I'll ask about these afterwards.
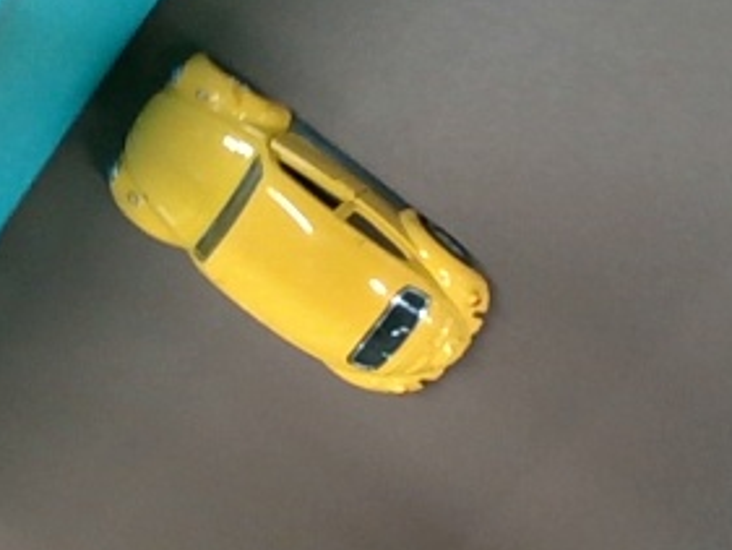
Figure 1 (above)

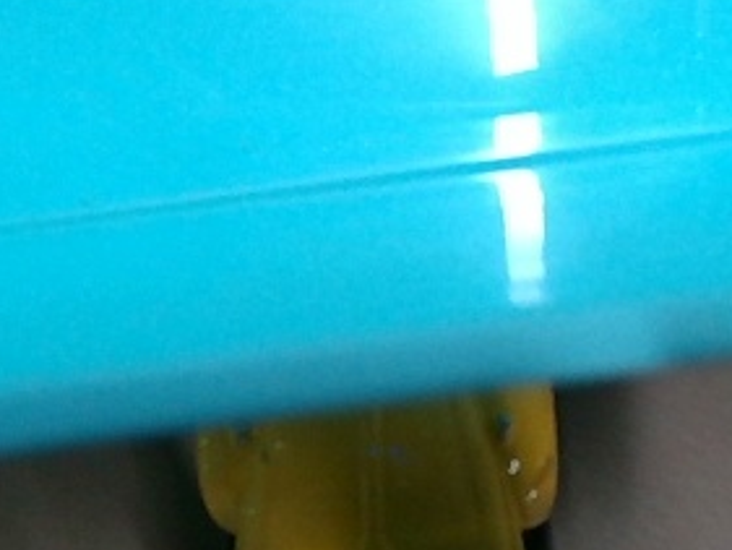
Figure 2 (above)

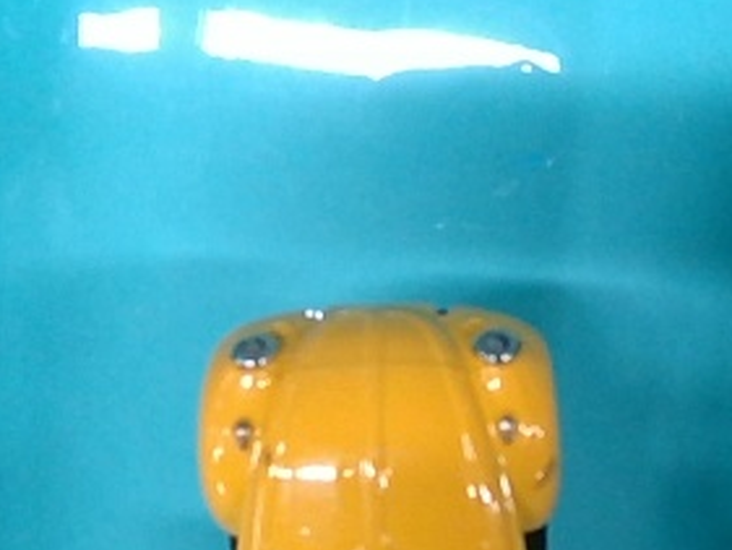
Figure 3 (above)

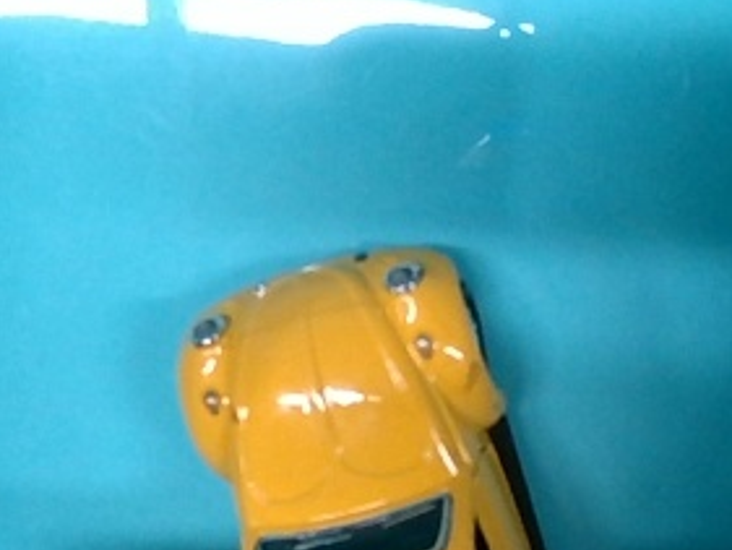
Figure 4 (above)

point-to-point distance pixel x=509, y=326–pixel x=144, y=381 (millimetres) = 65
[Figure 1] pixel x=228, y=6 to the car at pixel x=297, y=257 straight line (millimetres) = 72
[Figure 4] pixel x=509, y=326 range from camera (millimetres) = 172
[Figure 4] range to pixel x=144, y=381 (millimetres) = 183
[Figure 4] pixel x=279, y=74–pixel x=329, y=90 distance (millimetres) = 8
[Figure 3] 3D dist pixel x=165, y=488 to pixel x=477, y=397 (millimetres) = 103
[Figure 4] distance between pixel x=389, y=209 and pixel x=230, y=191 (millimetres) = 27
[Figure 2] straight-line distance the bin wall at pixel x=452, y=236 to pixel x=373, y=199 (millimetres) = 13
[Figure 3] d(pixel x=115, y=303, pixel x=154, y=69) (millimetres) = 46
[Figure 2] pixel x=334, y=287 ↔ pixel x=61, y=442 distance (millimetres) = 50
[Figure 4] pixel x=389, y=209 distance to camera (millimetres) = 171
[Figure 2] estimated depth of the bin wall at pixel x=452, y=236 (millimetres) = 154
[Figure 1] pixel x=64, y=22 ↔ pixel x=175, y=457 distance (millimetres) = 140
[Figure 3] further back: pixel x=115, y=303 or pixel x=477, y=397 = pixel x=115, y=303
